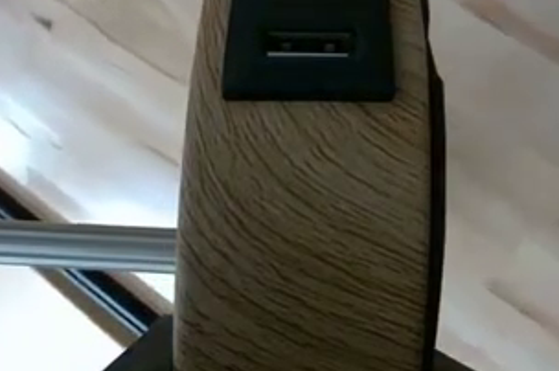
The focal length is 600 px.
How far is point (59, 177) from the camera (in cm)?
55.7
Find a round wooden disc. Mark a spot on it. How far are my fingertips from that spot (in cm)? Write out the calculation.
Where the fingertips would meet: pixel (284, 346), depth ≈ 11.0 cm
Round wooden disc: pixel (306, 237), depth ≈ 7.6 cm
Forward = object depth - fingertip depth = 7.6 - 11.0 = -3.4 cm
Right of the fingertips ≈ 0.0 cm
Down from the fingertips ≈ -2.0 cm
Total distance = sqrt(forward^2 + right^2 + down^2) = sqrt((-3.4)^2 + 0.0^2 + (-2.0)^2) = 3.9 cm
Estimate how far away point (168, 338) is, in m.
0.09
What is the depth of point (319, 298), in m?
0.08
